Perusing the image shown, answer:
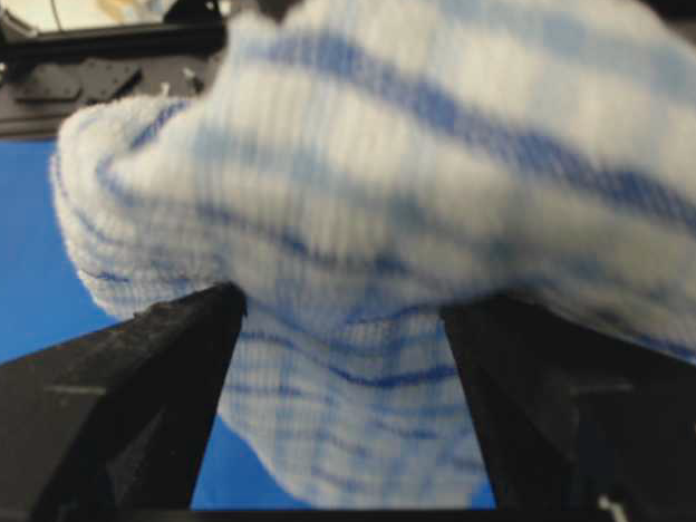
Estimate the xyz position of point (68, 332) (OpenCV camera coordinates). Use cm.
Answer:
(-18.7, 4.8, 48.2)

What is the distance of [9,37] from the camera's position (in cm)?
74.6

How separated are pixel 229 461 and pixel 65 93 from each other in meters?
0.48

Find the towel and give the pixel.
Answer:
[435, 160]

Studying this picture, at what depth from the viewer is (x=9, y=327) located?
49.0cm

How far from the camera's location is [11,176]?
2.043 feet

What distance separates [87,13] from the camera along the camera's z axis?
2.970 feet

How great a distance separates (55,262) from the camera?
1.761 feet

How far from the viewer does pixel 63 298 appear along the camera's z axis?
1.667ft

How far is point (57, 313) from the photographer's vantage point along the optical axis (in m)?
0.50

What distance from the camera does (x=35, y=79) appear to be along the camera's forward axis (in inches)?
29.49

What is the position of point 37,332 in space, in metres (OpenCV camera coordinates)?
(-0.209, 0.048, 0.485)

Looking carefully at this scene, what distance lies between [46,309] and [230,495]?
20.7 centimetres
